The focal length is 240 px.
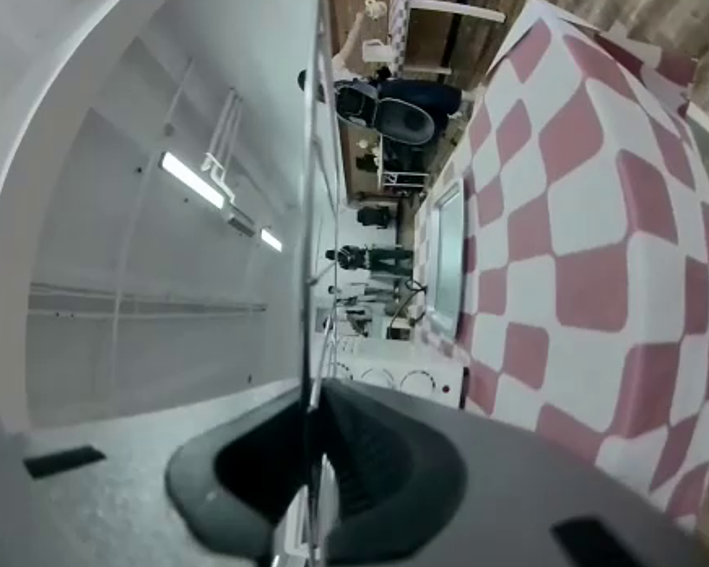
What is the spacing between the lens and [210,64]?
6.689 ft

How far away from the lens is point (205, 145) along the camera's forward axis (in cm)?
280.3

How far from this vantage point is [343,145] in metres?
3.80

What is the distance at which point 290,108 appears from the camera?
2944mm

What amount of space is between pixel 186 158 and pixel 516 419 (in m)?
3.72

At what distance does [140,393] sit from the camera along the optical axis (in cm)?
235.4

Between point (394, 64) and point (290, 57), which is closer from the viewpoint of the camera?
point (394, 64)

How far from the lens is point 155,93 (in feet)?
5.69

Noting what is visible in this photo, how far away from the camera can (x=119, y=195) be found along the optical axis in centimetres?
179.2

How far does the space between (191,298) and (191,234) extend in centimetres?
95.8

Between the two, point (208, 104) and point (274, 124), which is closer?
point (208, 104)

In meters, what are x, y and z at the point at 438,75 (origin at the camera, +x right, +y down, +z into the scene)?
(1.085, -2.489, 2.350)

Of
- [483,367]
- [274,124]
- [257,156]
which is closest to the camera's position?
[483,367]

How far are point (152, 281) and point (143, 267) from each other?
0.24 metres

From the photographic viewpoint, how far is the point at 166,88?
1.84m

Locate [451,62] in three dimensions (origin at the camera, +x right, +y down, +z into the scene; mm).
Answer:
(1151, -2422, 2067)

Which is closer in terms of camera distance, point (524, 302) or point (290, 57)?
point (524, 302)

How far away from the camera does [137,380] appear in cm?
231.7

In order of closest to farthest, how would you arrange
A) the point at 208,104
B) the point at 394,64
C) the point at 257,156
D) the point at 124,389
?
1. the point at 394,64
2. the point at 124,389
3. the point at 208,104
4. the point at 257,156

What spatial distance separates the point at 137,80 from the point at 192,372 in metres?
4.20

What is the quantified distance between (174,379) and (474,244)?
13.841 ft

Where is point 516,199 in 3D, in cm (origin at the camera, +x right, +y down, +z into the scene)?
(21.2, -10.5, 28.1)

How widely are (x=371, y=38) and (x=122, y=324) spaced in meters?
4.26
